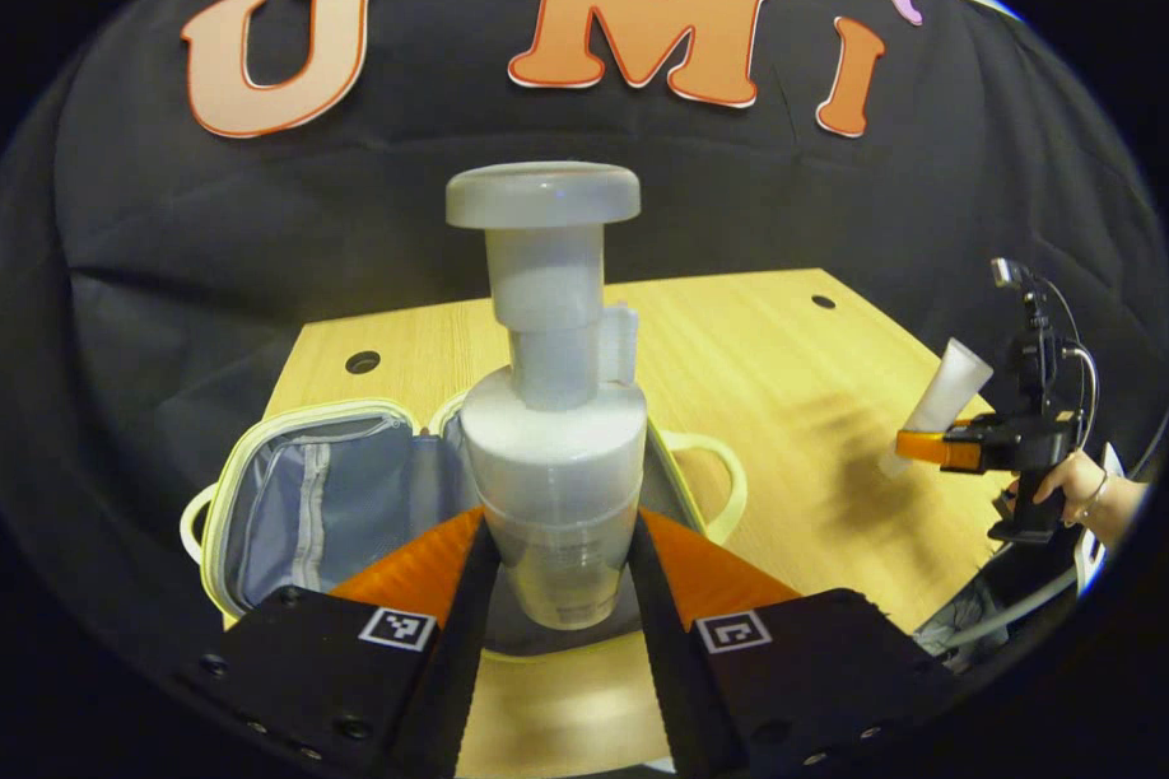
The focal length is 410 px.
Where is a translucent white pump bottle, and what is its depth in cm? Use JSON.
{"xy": [552, 416], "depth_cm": 9.0}
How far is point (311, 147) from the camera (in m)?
0.41
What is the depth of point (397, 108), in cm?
41.1
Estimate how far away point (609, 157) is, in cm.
53.9
